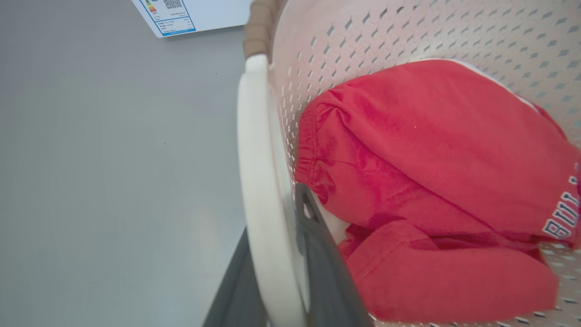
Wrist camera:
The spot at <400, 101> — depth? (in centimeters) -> I'd estimate 14.6 cm.
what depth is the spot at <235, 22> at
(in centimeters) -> About 43.0 cm from the camera.
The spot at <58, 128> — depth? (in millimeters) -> I'd say 416 mm.
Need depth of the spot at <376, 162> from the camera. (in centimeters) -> Roughly 14.7 cm.
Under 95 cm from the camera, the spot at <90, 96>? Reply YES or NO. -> YES
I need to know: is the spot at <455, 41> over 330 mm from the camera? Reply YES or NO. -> NO
